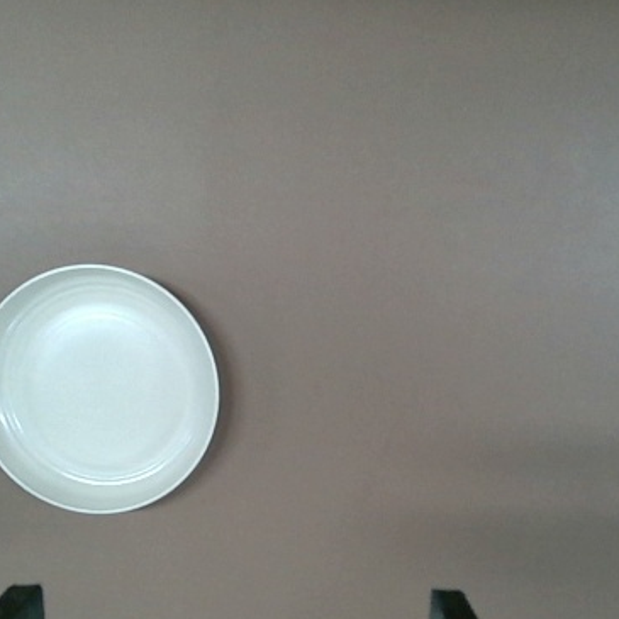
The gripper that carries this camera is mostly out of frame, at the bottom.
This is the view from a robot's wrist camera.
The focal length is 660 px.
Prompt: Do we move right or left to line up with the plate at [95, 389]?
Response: left

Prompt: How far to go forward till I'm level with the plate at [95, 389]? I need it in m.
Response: 0.374 meters

